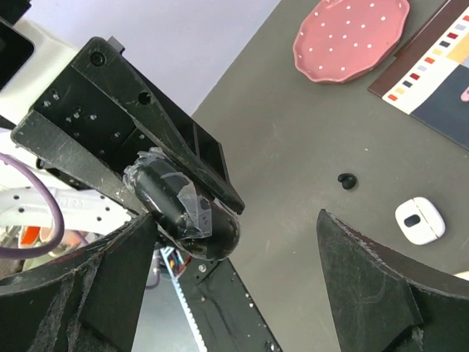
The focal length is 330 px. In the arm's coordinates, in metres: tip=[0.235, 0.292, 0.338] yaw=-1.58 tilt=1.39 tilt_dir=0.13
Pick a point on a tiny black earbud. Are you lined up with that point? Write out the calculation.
Tiny black earbud: pixel (347, 180)
Going straight down, the gripper lands at: (237, 218)
Error right in the picture ≈ -0.040 m, ignoring height (the point only appears right of the landing spot because of the viewpoint)
Error up in the picture ≈ 0.154 m
Picture right, in the arm's axes = (cos(yaw), sin(yaw)) = (cos(-1.58), sin(-1.58)) = (-0.009, -1.000)
Picture up, in the arm's axes = (-sin(yaw), cos(yaw)) = (1.000, -0.009)
Move = error right · picture right + error up · picture up = -0.040 · (-0.009, -1.000) + 0.154 · (1.000, -0.009) = (0.154, 0.039) m
Target = tip + move = (0.235, 0.292) + (0.154, 0.039) = (0.389, 0.331) m
Distance to move = √(0.154² + 0.039²) = 0.159 m
Lined up (within 0.02 m)? 0.159 ≥ 0.02, so no
